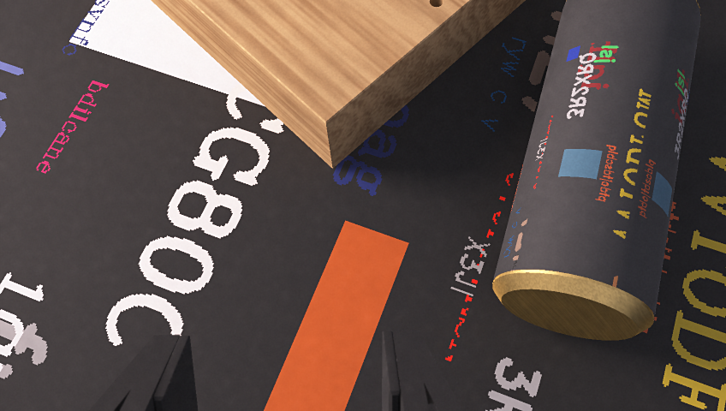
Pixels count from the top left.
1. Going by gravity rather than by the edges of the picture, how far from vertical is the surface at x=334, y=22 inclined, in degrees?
90
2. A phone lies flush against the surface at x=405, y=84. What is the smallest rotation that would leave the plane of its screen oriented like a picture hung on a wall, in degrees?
0
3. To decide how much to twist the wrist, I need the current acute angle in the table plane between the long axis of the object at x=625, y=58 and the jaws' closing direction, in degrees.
71
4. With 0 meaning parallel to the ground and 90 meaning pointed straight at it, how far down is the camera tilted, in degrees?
67
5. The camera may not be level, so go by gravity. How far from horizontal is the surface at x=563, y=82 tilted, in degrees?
53
